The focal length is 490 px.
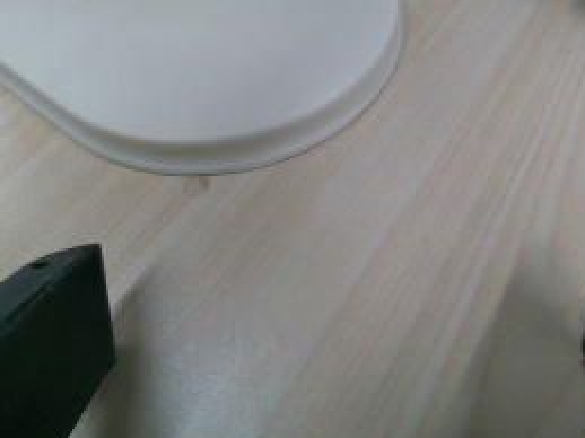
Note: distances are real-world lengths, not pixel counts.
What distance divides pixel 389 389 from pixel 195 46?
0.302 ft

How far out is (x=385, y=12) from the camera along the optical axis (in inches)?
5.20

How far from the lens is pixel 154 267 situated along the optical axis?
0.352ft

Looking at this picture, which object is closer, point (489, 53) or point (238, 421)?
point (238, 421)

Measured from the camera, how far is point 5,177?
0.12 meters

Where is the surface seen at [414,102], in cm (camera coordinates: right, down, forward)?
(3.1, -3.0, 12.6)

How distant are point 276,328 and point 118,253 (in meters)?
0.04

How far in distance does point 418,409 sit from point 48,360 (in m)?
0.07

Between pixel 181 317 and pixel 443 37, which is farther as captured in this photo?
pixel 443 37

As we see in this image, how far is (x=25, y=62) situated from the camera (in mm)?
123

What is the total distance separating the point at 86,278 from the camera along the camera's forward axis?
79 millimetres

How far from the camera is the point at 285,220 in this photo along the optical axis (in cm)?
11.1

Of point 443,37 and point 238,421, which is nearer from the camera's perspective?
point 238,421

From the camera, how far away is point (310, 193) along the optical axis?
114 mm

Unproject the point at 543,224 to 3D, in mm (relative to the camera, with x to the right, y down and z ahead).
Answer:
(56, 1, 108)

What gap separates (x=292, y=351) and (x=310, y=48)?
7.3 centimetres

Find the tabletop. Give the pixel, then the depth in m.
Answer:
(362, 299), 0.102 m

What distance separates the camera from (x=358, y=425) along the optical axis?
0.297 ft
